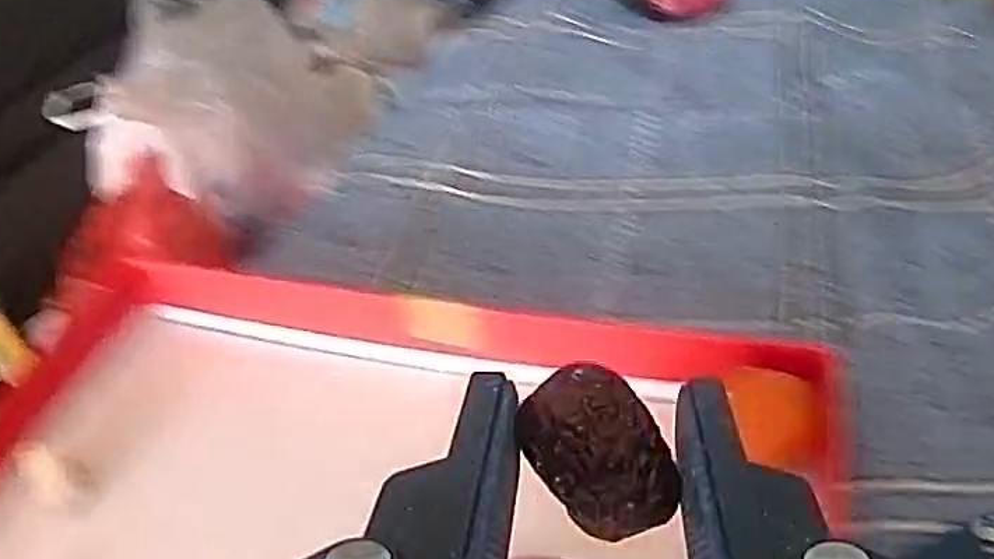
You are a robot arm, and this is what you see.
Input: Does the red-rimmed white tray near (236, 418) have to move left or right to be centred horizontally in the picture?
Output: Right.
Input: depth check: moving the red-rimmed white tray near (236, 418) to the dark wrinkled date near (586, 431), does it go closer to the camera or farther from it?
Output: Closer.
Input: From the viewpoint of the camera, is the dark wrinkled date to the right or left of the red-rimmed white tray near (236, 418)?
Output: Right.
